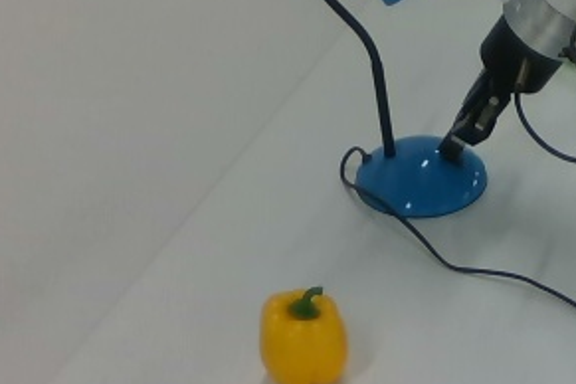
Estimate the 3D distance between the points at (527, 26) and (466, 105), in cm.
12.8
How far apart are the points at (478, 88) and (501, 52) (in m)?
0.057
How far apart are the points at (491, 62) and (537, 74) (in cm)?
4.5
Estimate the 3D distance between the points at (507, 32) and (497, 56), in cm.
2.4
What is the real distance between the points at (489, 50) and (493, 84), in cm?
3.2
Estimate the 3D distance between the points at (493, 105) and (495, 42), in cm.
6.2
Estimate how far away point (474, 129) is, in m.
1.156
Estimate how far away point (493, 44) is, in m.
1.138
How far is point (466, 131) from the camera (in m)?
1.172
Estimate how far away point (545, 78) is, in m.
1.147
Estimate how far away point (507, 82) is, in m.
1.142
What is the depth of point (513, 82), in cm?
114.2
